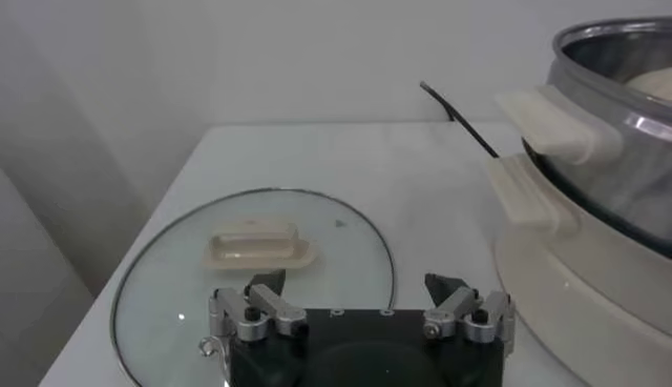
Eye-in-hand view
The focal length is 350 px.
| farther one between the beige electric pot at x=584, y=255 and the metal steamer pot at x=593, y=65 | the metal steamer pot |
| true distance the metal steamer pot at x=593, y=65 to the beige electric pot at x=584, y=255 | 17.6 centimeters |
